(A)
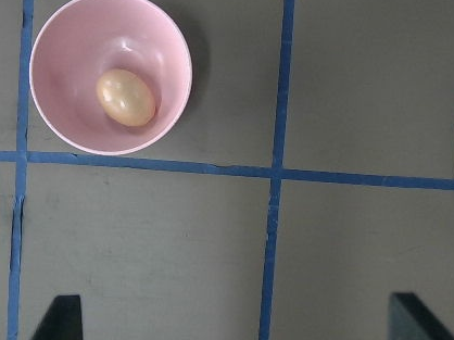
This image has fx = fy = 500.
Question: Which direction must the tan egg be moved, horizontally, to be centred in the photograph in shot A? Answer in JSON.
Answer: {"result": "right"}

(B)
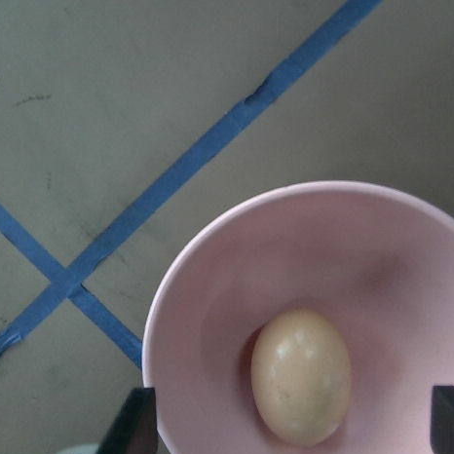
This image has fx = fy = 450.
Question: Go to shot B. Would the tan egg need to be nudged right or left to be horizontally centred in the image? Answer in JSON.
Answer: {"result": "left"}

